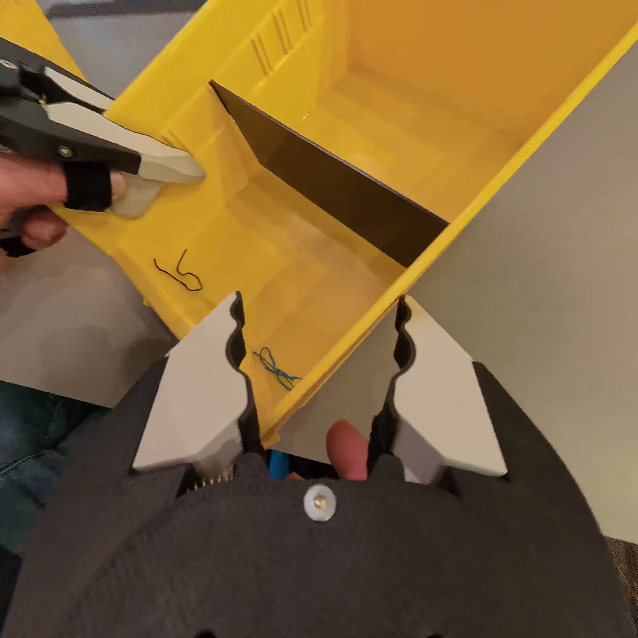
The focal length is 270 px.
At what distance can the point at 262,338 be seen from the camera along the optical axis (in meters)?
0.215

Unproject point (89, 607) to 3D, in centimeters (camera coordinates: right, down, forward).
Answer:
(-3.3, 4.1, 3.8)

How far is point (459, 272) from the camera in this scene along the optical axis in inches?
8.95

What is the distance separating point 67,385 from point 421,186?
346 millimetres

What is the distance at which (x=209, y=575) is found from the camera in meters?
0.041

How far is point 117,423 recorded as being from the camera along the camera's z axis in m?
0.068

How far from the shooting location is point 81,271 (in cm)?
27.8

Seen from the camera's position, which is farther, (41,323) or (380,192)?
(41,323)

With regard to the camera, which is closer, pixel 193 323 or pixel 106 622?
pixel 106 622

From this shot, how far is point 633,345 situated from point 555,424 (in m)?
0.084

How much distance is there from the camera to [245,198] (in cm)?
24.8

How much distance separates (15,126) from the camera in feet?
0.405

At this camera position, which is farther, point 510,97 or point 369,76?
point 369,76

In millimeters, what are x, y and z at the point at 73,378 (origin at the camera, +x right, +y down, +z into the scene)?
(-218, 53, 238)

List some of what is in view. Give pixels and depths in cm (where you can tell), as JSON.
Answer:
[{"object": "yellow bin", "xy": [310, 293], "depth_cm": 21.6}, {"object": "dark thread", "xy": [179, 272]}, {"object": "grey tabletop", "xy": [552, 276], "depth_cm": 21.5}, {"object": "black divider", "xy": [331, 179], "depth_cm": 17.8}]

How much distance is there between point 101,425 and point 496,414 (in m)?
0.102

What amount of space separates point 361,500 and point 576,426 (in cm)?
21.2

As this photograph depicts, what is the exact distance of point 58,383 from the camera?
23.8 cm
